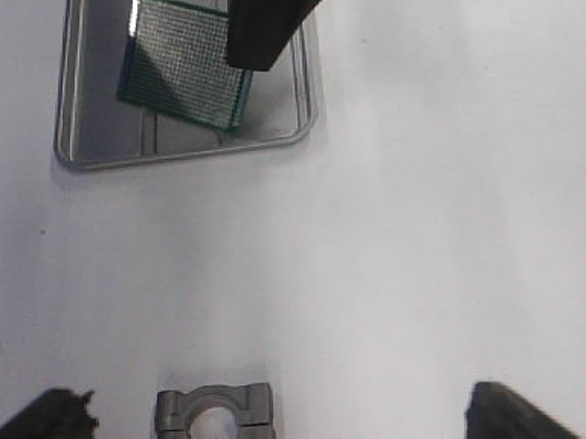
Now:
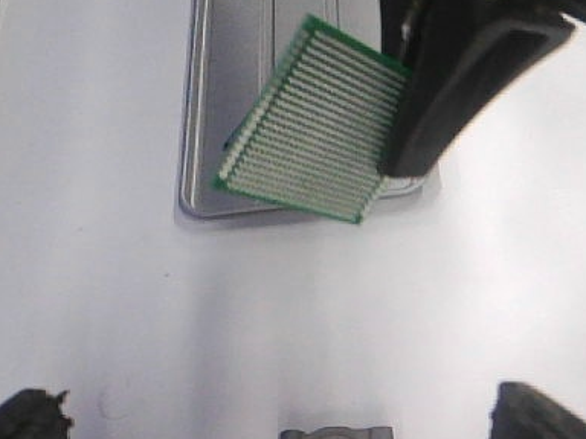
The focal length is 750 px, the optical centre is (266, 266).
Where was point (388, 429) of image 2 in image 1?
[266, 385]
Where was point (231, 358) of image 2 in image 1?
[109, 318]
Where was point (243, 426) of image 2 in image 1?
[120, 388]
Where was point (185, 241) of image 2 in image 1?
[62, 196]
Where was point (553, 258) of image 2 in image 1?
[436, 203]
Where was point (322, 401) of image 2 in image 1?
[202, 359]
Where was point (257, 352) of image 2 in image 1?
[135, 311]
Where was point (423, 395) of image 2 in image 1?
[303, 349]
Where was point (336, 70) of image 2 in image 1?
moved
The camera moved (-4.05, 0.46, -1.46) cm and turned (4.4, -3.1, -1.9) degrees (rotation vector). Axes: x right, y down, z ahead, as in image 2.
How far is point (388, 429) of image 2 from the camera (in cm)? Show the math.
Match in image 1: (266, 385)
Lens distortion: small
Corrected for the turn = (266, 385) rotated by (-4.4, 3.1, 1.9) degrees = (302, 446)
Parallax in x = 302 - 388 = -86 px
Pixels from centre = 302 - 266 = 36 px
Depth = (focal length * move right - pixels from centre * move ahead) / parallax = (750 * (-4.05) - 36 * (-1.46)) / (-86) = (-3037.5 - (-52.56)) / (-86) = -2984.94 / (-86) = 34.7 cm
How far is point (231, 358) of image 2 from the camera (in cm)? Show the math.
Match in image 1: (109, 318)
Lens distortion: small
Corrected for the turn = (109, 318) rotated by (-4.4, 3.1, 1.9) degrees = (147, 371)
Parallax in x = 147 - 231 = -84 px
Pixels from centre = 147 - 266 = -119 px
Depth = (focal length * move right - pixels from centre * move ahead) / parallax = (750 * (-4.05) - (-119) * (-1.46)) / (-84) = (-3037.5 - 173.74) / (-84) = -3211.24 / (-84) = 38.2 cm
